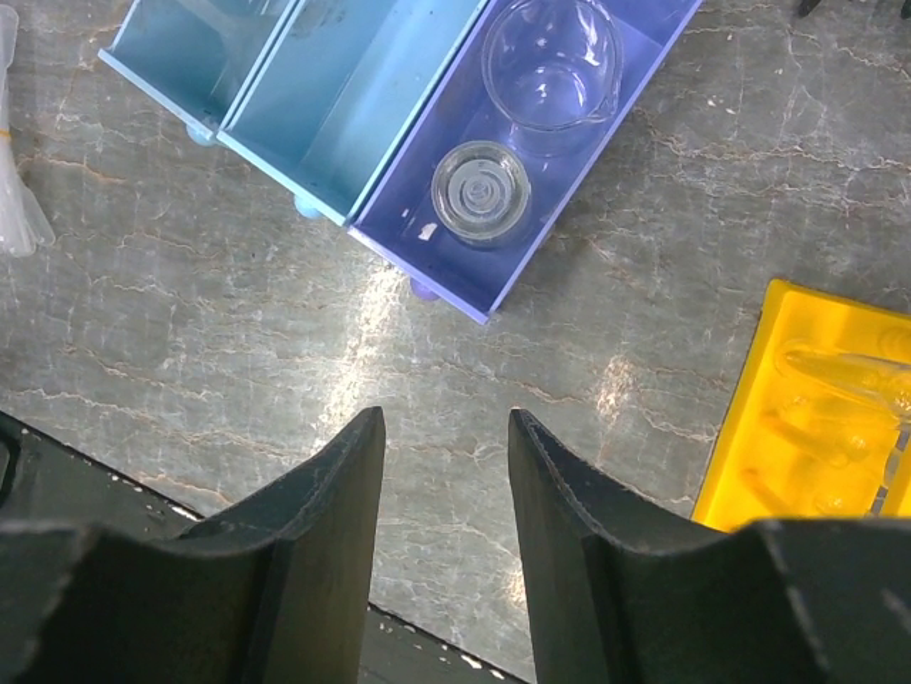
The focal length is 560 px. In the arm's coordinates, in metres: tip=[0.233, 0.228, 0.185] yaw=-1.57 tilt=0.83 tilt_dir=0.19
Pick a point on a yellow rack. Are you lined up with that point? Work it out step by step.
Yellow rack: pixel (819, 428)
Going straight down, the gripper lands at: (507, 362)
Offset right in the picture: about 0.157 m
Offset up in the picture: about -0.029 m
Picture right, in the arm's axes = (cos(yaw), sin(yaw)) = (cos(-1.57), sin(-1.57)) = (0.001, -1.000)
Picture up, in the arm's axes = (-sin(yaw), cos(yaw)) = (1.000, 0.001)
Move = offset right * picture right + offset up * picture up = 0.157 * (0.001, -1.000) + (-0.029) * (1.000, 0.001) = (-0.029, -0.157) m
New position = tip + move = (0.233, 0.228) + (-0.029, -0.157) = (0.204, 0.071) m
Length of the move = sqrt((-0.029)^2 + (-0.157)^2) = 0.160 m
Lined up (within 0.02 m)? 0.160 >= 0.02, so no
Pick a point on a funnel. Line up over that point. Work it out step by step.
Funnel: pixel (481, 188)
Going straight down, the gripper lands at: (507, 362)
Offset right in the picture: about -0.001 m
Offset up in the picture: about 0.078 m
Picture right, in the arm's axes = (cos(yaw), sin(yaw)) = (cos(-1.57), sin(-1.57)) = (0.001, -1.000)
Picture up, in the arm's axes = (-sin(yaw), cos(yaw)) = (1.000, 0.001)
Move = offset right * picture right + offset up * picture up = -0.001 * (0.001, -1.000) + 0.078 * (1.000, 0.001) = (0.078, 0.001) m
New position = tip + move = (0.233, 0.228) + (0.078, 0.001) = (0.311, 0.229) m
Length of the move = sqrt(0.078^2 + 0.001^2) = 0.078 m
Lined up before the move (within 0.02 m)? 0.078 >= 0.02, so no
